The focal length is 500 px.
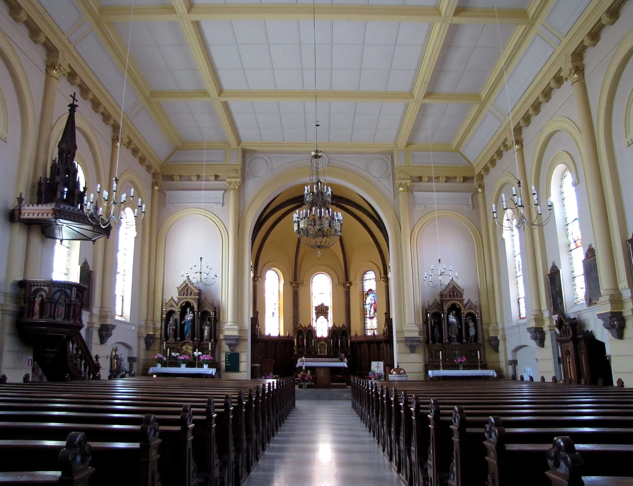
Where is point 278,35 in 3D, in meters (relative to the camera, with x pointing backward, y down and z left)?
(-12.12, -4.98, 0.93)

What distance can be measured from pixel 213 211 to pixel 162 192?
2.01 meters

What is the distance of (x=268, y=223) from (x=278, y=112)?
33.6ft

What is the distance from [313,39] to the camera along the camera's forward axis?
12.3m

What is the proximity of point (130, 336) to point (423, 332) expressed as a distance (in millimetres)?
9336

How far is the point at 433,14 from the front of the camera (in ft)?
36.9

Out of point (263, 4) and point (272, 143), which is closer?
point (263, 4)

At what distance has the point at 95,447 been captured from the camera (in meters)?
2.81

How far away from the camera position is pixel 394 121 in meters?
16.5

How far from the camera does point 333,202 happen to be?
68.3ft

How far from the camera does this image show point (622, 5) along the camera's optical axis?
9477 millimetres

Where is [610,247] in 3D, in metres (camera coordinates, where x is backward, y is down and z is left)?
(-9.94, 0.08, -5.81)

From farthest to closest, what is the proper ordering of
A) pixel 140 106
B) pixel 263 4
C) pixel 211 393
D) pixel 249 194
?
pixel 249 194
pixel 140 106
pixel 263 4
pixel 211 393

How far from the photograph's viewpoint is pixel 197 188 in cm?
1794

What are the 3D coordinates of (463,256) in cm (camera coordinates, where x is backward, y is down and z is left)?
(-1759, 46, -512)

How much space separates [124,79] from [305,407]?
1056cm

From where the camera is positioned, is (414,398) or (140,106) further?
(140,106)

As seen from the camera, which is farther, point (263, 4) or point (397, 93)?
point (397, 93)

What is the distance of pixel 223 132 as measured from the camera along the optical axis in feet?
56.7

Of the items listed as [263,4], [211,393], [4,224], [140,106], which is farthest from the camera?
[140,106]

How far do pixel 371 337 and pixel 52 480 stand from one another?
2336 cm

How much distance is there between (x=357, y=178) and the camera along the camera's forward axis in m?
18.3

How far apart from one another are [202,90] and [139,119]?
2.21 meters
